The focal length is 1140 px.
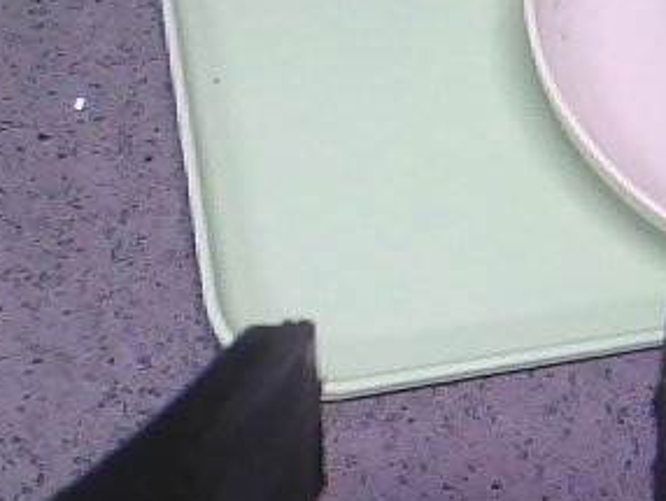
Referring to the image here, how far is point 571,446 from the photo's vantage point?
12.88 inches

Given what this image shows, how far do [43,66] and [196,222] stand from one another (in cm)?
8.4

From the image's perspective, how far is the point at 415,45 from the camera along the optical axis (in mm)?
395

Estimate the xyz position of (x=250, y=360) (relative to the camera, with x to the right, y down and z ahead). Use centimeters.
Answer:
(-0.7, 1.0, 10.9)

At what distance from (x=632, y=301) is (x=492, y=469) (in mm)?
72

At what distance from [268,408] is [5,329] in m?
0.240

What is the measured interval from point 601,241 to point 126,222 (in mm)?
147

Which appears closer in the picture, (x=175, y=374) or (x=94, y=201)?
(x=175, y=374)

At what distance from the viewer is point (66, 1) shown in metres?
0.388

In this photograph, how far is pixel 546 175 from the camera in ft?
1.222

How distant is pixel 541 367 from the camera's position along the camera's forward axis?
1.112 feet

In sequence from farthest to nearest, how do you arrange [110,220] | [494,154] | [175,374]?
[494,154] → [110,220] → [175,374]

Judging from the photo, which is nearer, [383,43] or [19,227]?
[19,227]

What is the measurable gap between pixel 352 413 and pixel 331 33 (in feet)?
0.451

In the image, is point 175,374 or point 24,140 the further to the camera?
point 24,140

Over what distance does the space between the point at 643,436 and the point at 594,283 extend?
0.050 metres

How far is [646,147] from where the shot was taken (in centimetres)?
37.7

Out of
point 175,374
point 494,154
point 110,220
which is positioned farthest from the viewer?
point 494,154

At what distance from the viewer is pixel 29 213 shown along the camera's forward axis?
0.346 metres

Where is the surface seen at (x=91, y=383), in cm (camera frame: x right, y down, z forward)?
(-6.3, 3.4, 32.2)

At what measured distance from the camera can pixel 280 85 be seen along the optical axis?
380mm

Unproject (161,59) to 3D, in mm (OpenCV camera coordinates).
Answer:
(-56, -63, 380)

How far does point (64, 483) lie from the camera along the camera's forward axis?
30.8 centimetres
